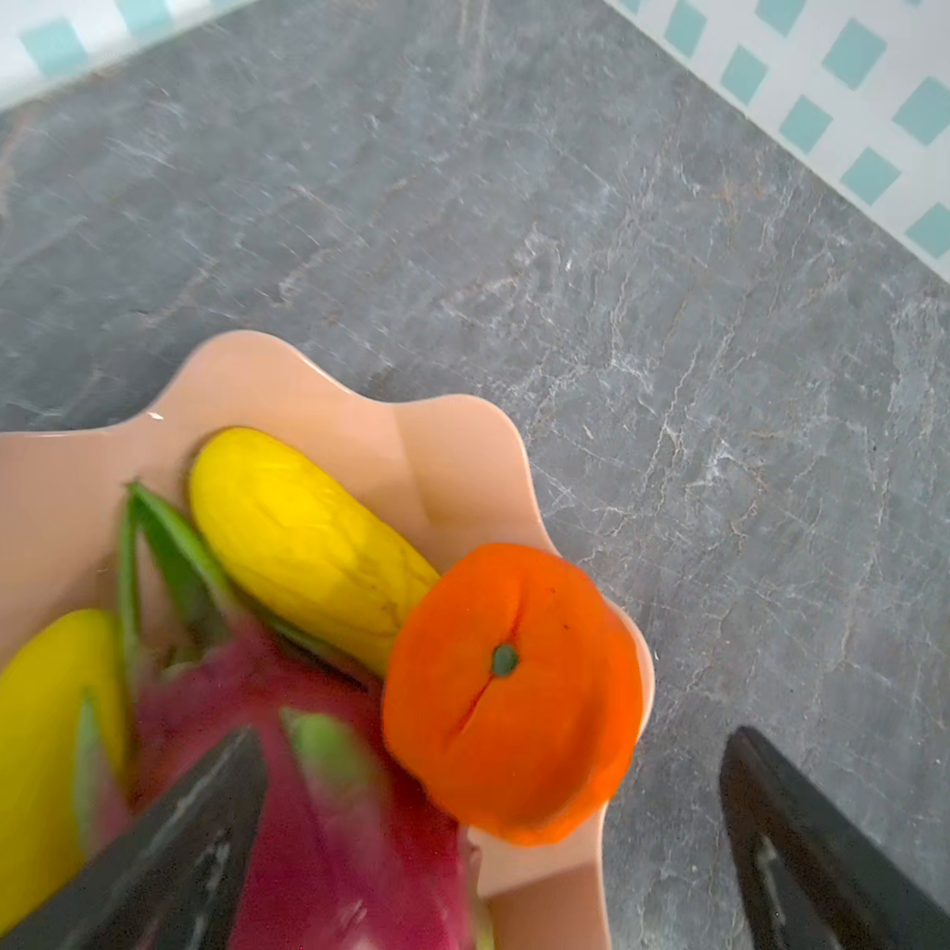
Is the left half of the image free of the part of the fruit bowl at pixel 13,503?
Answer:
no
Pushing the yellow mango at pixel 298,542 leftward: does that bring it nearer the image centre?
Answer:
no
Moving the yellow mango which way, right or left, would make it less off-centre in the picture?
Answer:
right
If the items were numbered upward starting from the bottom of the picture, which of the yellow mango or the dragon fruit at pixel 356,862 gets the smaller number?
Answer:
the dragon fruit
